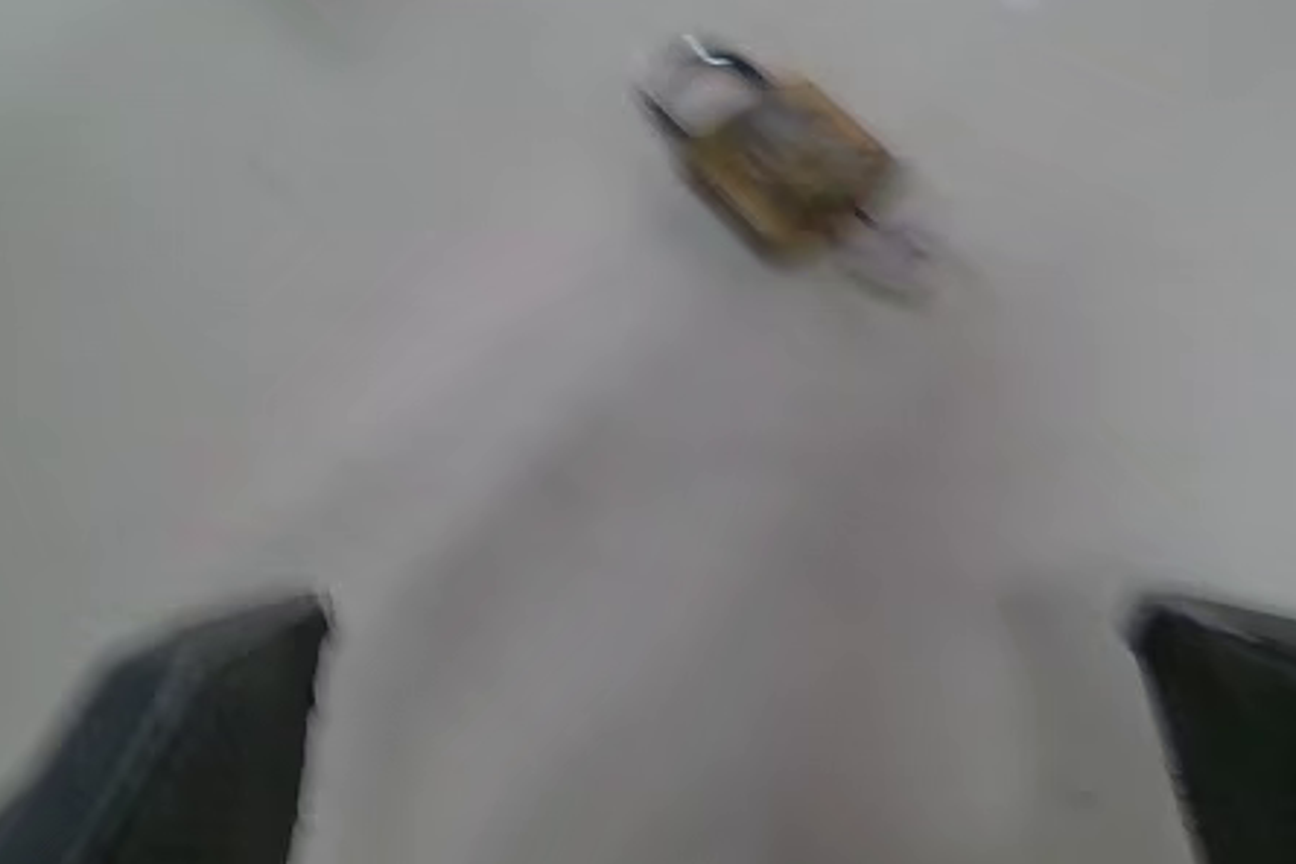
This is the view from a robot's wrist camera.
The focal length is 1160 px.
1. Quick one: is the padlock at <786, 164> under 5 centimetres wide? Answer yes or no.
Yes.
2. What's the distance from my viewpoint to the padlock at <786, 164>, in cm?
It's roughly 15.9 centimetres from the lens.
